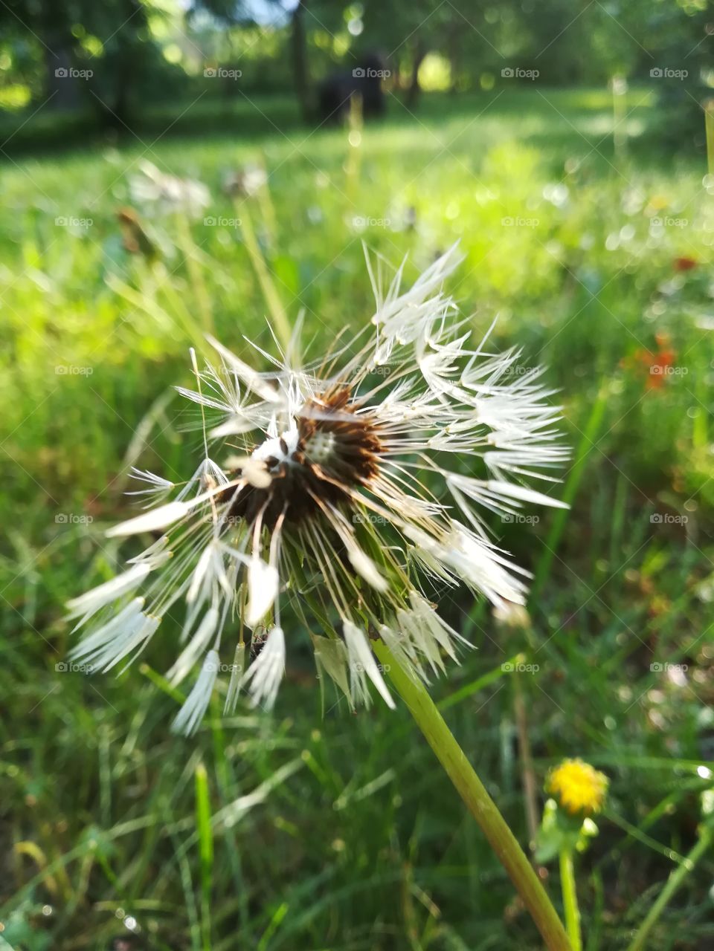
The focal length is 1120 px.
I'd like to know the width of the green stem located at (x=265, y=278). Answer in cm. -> 0.4
